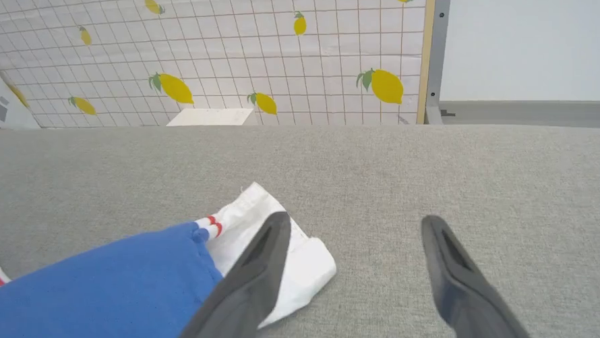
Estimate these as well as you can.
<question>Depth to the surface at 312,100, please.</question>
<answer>929 mm.</answer>
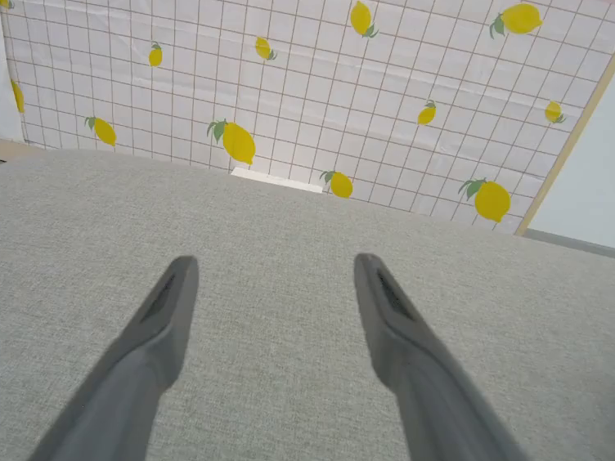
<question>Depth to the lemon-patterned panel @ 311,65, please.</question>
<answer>830 mm.</answer>
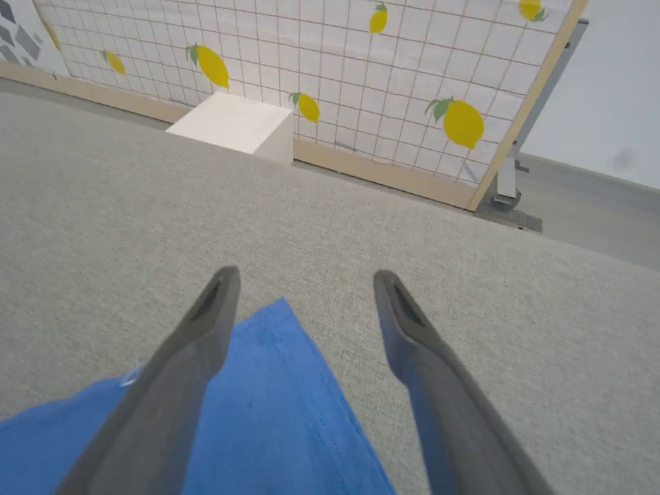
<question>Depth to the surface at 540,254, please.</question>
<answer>281 mm.</answer>
